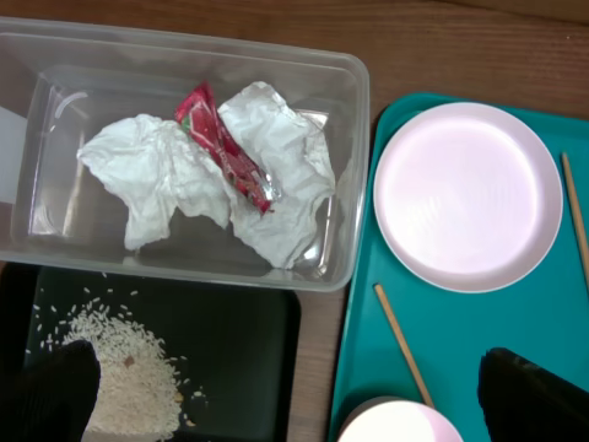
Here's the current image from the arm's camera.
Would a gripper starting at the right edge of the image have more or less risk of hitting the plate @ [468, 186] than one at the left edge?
More
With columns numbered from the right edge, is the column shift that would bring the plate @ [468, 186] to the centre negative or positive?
Positive
